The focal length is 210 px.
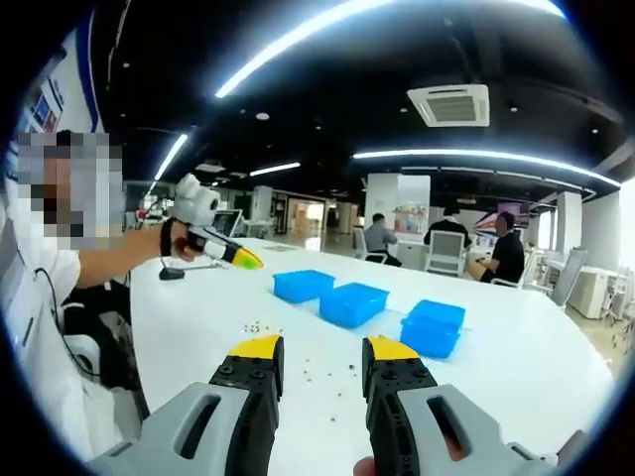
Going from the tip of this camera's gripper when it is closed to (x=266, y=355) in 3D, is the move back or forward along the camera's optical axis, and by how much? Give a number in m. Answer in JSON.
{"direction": "back", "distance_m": 0.045}

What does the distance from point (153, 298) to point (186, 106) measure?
3.50m

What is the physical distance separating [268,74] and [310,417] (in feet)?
9.41

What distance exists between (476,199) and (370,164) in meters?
2.88

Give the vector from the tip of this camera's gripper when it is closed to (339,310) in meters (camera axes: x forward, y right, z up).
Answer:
(0.326, 0.029, -0.105)

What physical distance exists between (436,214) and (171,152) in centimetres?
675.0

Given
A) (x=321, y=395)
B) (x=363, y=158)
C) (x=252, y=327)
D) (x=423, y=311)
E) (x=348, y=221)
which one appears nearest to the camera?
(x=321, y=395)

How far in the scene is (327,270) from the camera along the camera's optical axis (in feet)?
3.16

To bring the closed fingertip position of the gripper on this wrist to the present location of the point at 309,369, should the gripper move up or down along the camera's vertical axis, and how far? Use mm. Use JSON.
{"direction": "down", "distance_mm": 148}

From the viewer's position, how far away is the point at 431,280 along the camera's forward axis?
87.0 cm

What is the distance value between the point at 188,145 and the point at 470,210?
6960 mm

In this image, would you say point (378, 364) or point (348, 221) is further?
point (348, 221)

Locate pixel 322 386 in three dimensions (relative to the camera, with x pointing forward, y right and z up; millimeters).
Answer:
(248, 1, -210)

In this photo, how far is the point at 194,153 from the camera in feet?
13.91

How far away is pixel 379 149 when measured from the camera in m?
3.79

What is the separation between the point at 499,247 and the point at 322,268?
1821mm

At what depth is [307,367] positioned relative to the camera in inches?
11.42

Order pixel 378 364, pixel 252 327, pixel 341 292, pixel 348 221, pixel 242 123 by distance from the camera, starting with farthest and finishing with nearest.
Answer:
1. pixel 348 221
2. pixel 242 123
3. pixel 341 292
4. pixel 252 327
5. pixel 378 364

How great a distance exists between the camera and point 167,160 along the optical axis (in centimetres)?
422.9

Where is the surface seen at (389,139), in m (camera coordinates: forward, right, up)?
(3.297, 1.199, 1.791)

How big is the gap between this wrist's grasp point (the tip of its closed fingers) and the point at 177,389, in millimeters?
258

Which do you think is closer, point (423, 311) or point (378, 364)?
point (378, 364)

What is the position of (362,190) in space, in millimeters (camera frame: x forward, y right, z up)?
(4708, 939, 1134)

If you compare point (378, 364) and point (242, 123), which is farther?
point (242, 123)

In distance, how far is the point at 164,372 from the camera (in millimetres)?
196

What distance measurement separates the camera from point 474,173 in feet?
12.93

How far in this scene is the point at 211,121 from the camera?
2953mm
